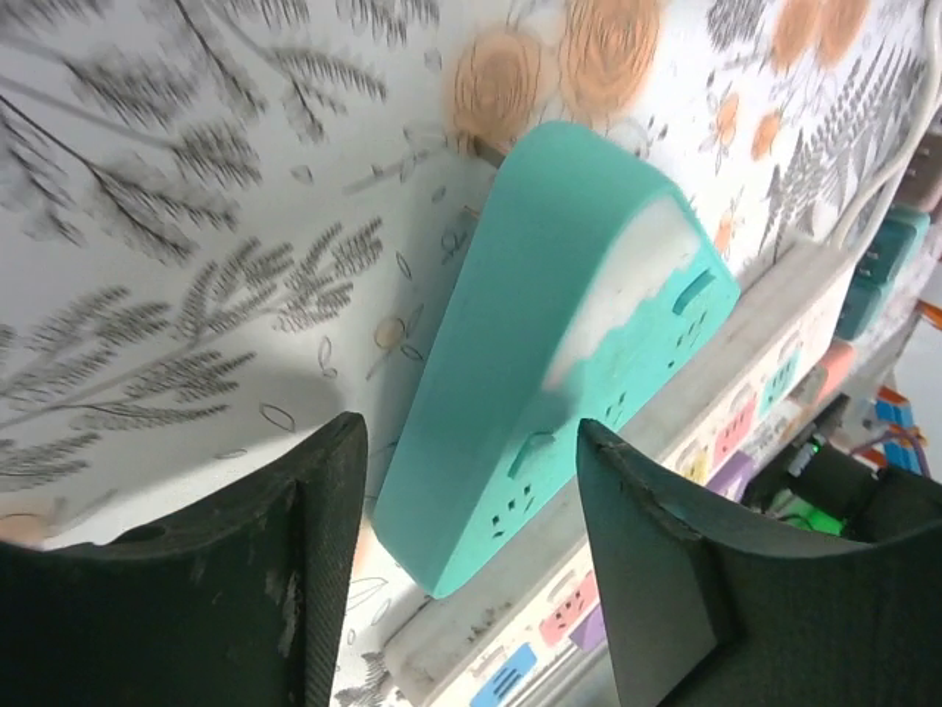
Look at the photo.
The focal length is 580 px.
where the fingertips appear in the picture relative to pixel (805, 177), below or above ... Below
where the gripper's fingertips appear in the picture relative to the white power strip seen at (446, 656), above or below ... Above
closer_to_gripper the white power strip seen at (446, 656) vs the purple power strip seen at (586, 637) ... The white power strip
